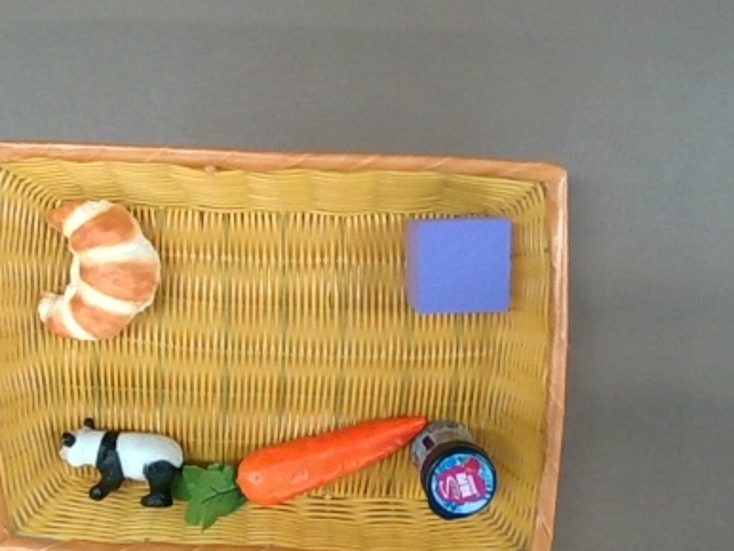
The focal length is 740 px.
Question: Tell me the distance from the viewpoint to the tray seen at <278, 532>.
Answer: 51.7 centimeters.

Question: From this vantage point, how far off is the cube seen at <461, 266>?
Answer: 48.5 centimeters.

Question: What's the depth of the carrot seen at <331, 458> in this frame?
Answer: 52.5 centimeters.

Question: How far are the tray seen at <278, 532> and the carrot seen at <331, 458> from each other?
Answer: 6.6 centimeters.

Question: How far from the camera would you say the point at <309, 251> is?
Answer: 54.2 centimeters.

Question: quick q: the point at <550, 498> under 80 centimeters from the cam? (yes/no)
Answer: Yes.

